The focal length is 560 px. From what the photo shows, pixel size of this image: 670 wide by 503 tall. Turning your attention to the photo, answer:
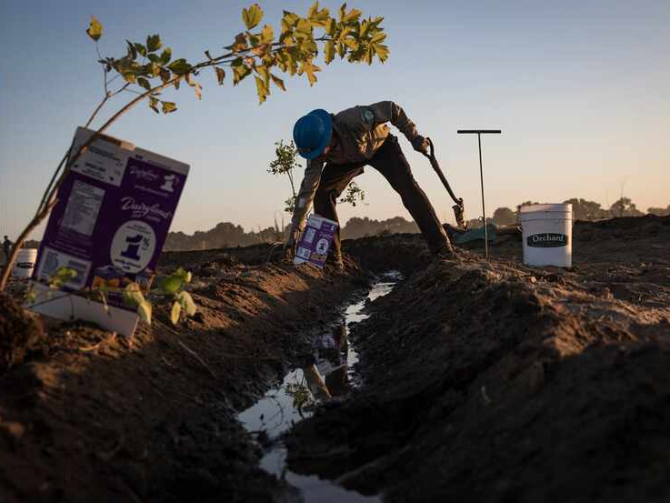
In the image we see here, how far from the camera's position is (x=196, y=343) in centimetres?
396

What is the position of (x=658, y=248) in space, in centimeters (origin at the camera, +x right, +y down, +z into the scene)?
(631, -5, 1077)

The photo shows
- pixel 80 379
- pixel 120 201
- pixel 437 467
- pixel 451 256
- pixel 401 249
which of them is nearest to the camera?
pixel 437 467

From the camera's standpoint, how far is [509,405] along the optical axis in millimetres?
2180

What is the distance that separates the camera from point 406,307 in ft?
18.9

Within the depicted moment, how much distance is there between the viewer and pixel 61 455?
210 cm

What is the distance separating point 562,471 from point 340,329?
472 cm

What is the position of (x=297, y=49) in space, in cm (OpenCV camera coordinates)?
(-23, -127, 350)

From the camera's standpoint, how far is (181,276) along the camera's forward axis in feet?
9.82

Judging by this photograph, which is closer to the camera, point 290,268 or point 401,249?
point 290,268

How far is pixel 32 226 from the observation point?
10.0ft

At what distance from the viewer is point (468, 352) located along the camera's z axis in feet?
9.77

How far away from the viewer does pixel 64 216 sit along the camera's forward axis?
10.3ft

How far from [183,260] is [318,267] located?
12.0 meters

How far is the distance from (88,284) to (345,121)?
4.72m

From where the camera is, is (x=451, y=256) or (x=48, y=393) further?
(x=451, y=256)

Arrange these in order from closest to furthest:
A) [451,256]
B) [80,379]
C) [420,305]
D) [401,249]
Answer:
[80,379] → [420,305] → [451,256] → [401,249]

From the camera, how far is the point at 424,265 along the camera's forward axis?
10.4 meters

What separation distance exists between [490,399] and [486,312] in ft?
4.48

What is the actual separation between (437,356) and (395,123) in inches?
197

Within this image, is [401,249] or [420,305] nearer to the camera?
[420,305]

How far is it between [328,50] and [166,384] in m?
2.37

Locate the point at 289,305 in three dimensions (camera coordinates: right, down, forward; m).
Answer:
(-0.54, 0.64, 6.66)
